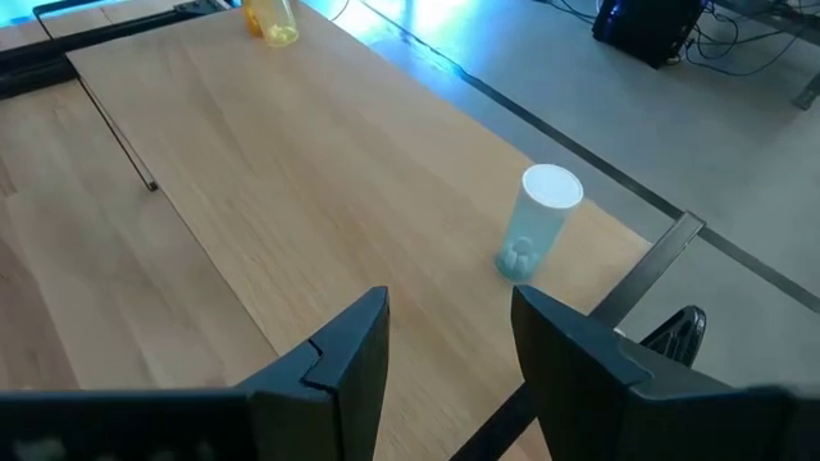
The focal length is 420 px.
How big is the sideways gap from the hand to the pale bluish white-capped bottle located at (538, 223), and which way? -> 42 millimetres to the right.
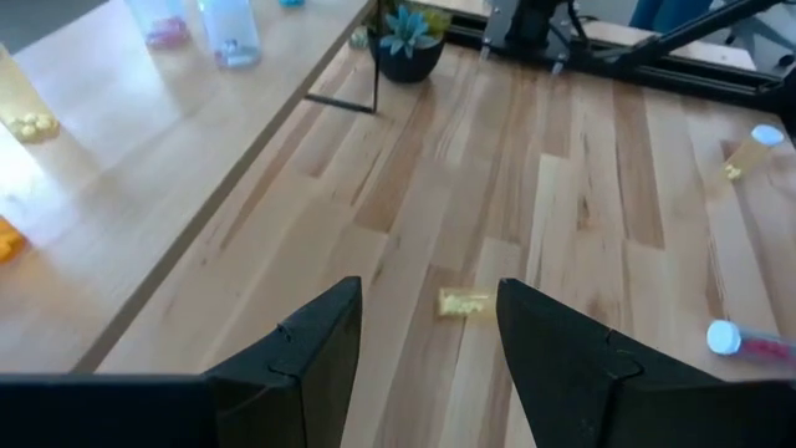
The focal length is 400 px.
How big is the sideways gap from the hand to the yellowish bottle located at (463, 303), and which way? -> 43 millimetres to the right.
